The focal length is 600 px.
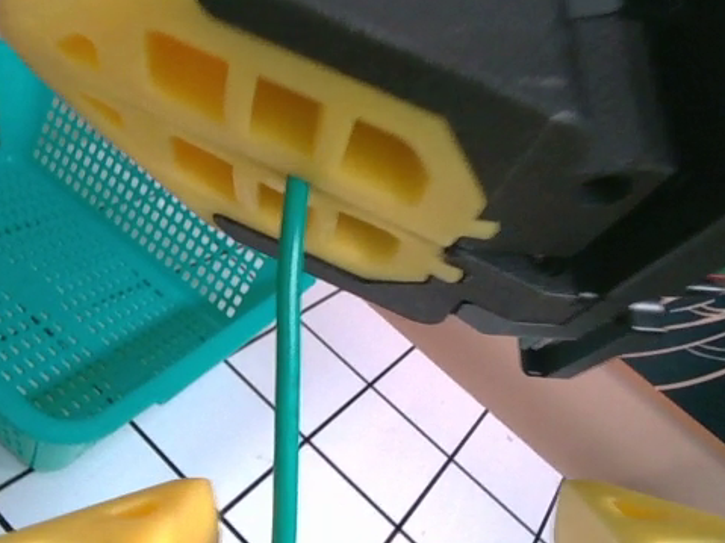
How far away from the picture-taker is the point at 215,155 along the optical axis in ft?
0.25

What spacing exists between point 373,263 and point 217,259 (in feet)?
1.49

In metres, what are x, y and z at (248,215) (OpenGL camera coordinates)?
(-0.016, 0.008, -0.088)

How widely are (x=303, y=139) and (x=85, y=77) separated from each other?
2.8cm

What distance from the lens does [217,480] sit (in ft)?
1.39

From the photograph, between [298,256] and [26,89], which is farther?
[26,89]

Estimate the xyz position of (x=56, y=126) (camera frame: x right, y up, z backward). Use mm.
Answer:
(-279, 132, -554)

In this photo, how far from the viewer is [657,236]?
66 millimetres

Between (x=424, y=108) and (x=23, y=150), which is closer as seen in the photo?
(x=424, y=108)

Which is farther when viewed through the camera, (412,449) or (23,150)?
(23,150)

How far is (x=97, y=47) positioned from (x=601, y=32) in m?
0.05

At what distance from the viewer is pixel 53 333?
0.45 m

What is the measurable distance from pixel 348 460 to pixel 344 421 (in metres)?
0.04

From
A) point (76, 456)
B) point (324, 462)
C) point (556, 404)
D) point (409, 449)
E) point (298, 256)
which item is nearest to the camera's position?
point (298, 256)

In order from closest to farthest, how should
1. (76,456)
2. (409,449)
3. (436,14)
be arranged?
1. (436,14)
2. (76,456)
3. (409,449)

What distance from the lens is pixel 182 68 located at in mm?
68

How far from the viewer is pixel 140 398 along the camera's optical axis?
1.067 feet

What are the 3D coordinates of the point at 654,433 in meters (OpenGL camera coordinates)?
(0.293, -0.163, -0.586)

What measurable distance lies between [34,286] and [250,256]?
0.558 ft

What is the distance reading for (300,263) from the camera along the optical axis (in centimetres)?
7.6

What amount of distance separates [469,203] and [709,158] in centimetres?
2.4

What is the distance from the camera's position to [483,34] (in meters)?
0.05

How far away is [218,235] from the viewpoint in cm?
51.8
